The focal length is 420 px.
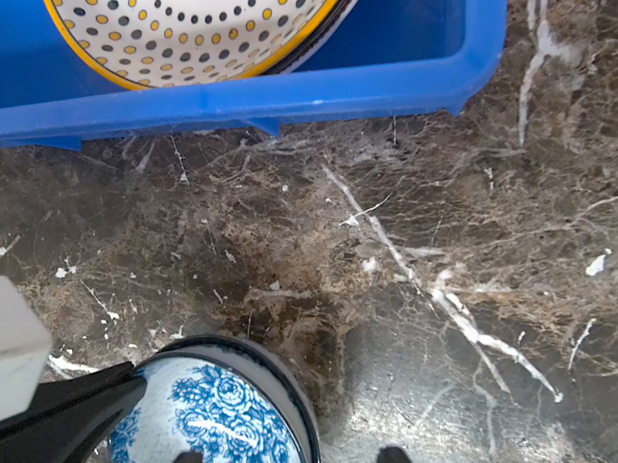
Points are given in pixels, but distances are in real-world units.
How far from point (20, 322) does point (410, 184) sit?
0.19m

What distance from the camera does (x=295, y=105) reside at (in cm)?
15.4

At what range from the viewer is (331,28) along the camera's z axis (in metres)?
0.20

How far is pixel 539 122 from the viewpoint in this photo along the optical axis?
0.22 m

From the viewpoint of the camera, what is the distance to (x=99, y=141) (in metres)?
0.30

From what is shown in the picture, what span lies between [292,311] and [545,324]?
0.14m

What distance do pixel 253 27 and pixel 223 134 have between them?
0.228 ft

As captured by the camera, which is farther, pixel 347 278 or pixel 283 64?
pixel 347 278

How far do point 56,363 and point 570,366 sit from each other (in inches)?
13.83

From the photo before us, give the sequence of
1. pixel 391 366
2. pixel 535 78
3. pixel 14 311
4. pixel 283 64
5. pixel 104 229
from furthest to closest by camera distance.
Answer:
pixel 104 229
pixel 391 366
pixel 535 78
pixel 283 64
pixel 14 311

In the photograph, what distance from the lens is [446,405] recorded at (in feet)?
0.79

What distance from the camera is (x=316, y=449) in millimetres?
210

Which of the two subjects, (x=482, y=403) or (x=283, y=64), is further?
(x=482, y=403)

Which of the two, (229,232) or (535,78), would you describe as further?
(229,232)

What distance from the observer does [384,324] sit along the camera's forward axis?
247mm

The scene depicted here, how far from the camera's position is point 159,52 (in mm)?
236

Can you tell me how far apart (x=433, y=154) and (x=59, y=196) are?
27.3cm

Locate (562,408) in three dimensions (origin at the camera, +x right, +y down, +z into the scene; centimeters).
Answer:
(13.2, 8.7, 22.3)

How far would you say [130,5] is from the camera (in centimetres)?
24.3

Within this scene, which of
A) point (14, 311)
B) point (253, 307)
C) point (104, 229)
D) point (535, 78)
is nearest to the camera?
point (14, 311)

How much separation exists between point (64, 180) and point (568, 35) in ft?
1.10

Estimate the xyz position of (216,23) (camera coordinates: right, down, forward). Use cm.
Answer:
(-5.2, -10.8, 22.9)

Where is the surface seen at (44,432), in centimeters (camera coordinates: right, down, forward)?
(-10.8, 7.7, 16.4)
